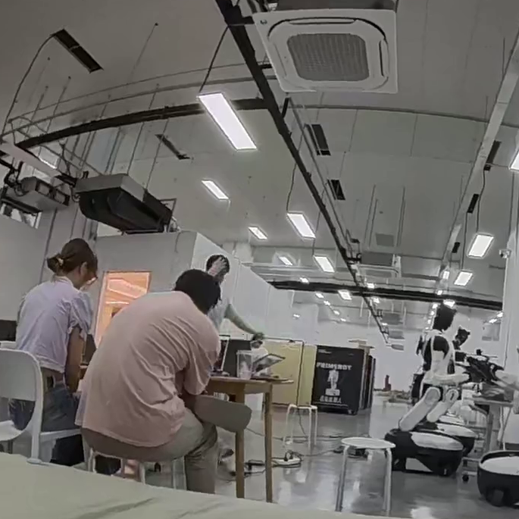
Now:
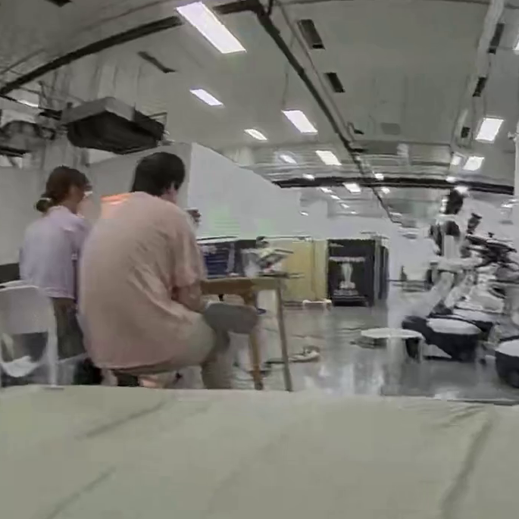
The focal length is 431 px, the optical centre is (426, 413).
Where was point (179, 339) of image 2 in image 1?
[171, 432]
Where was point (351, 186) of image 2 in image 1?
[344, 294]
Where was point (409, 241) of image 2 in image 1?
[396, 351]
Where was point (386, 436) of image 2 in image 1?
out of view
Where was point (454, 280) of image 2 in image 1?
[440, 395]
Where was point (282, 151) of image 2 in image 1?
[282, 252]
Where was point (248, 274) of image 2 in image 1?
[240, 375]
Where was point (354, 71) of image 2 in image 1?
[356, 180]
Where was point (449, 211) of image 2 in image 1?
[438, 326]
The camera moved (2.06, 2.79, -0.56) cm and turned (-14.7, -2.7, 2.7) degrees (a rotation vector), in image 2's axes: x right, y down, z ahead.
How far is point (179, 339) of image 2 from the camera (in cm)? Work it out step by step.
Same point in image 1: (171, 432)
Lens distortion: too large to triangulate
Estimated depth ~ 136.0 cm
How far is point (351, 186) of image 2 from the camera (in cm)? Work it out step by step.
Same point in image 1: (344, 294)
Lens distortion: too large to triangulate
Estimated depth ~ 744.1 cm
